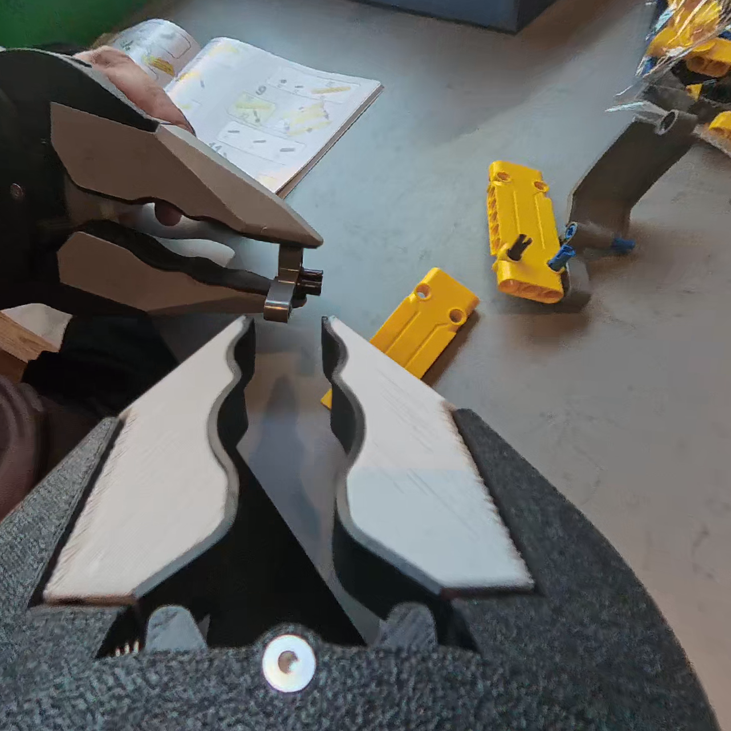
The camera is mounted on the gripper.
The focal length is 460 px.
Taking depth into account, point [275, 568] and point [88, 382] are ten inches apart.
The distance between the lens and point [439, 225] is nine inches.
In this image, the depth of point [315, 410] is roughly eight inches.
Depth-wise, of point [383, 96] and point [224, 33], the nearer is point [383, 96].
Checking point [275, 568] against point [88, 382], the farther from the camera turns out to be point [88, 382].
